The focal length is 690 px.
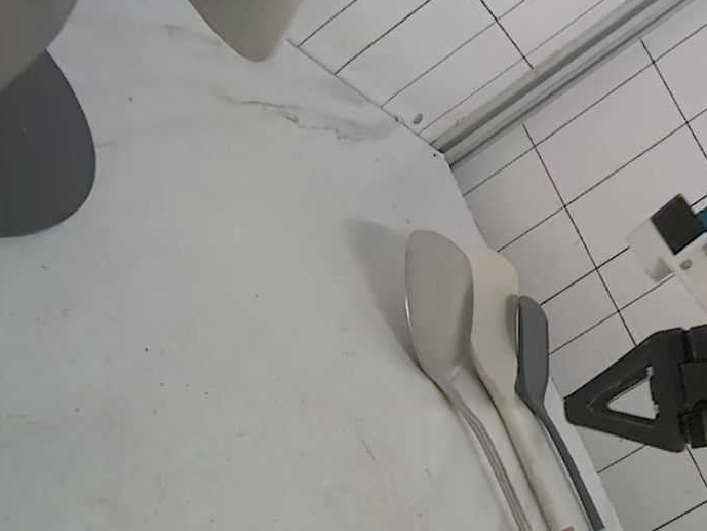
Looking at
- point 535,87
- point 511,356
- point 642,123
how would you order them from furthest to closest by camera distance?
point 535,87
point 642,123
point 511,356

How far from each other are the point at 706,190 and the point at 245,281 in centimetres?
53.0

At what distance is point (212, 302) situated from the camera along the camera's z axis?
1.154 feet

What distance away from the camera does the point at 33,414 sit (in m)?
0.25

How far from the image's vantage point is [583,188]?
0.77 metres

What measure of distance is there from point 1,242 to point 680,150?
0.64m

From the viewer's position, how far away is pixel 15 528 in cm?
22.8

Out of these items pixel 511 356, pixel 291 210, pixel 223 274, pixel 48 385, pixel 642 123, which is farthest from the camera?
pixel 642 123

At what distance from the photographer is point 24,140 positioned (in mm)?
317

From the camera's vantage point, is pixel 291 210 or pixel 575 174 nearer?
pixel 291 210

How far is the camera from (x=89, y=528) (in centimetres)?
24.3

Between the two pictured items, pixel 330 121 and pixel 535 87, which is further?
pixel 535 87

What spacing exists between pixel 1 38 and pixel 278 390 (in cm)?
17.1

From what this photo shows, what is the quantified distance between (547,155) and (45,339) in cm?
63.6

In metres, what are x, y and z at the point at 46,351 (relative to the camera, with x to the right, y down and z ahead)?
(-0.093, 0.029, 0.271)

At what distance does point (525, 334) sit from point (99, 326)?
0.38 metres

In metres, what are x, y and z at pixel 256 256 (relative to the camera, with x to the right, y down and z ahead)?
(-0.044, -0.002, 0.402)

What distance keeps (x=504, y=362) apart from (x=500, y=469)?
126 millimetres

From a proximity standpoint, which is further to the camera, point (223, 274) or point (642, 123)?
point (642, 123)

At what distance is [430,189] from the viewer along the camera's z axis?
714mm

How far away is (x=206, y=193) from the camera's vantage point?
40.0 centimetres

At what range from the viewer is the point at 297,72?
592 millimetres

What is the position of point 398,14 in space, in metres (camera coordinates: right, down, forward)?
(0.049, -0.210, 0.678)
